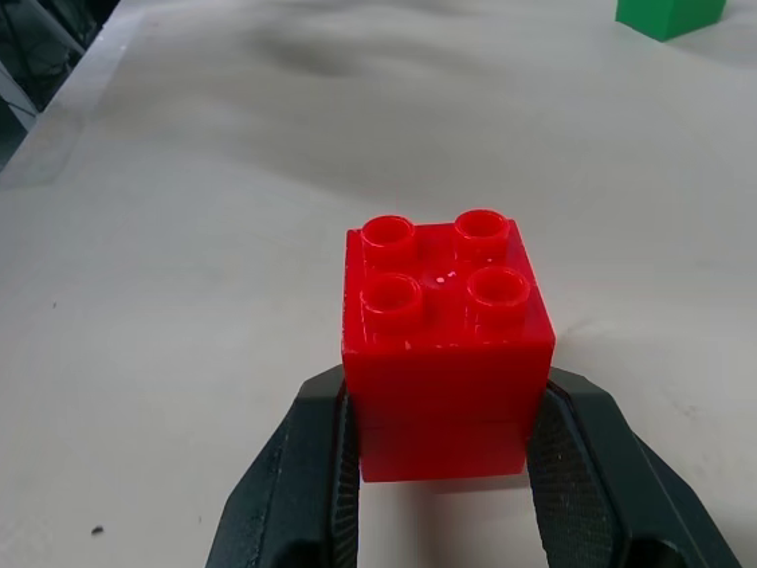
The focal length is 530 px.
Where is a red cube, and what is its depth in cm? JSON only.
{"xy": [447, 335], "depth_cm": 7.7}
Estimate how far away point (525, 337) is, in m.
0.075
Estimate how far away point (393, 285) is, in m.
0.081
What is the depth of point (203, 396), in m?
0.127
